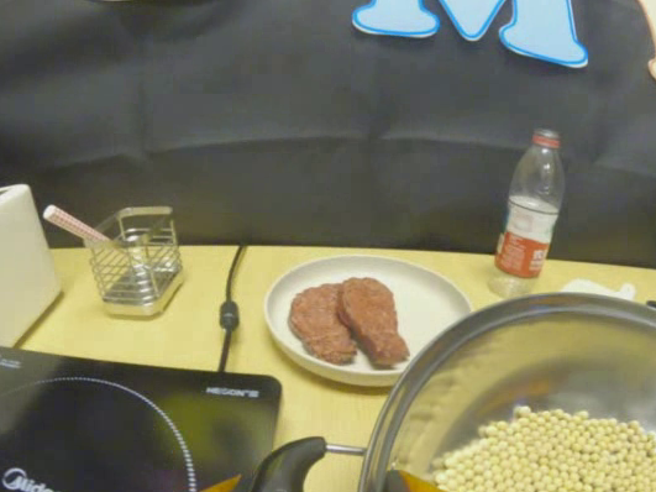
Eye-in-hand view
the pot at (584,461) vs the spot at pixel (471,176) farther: spot at pixel (471,176)
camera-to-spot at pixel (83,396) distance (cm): 21.7
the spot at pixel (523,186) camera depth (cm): 42.1
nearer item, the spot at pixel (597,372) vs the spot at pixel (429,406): spot at pixel (429,406)
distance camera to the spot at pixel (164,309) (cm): 42.5
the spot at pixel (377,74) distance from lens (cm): 46.1
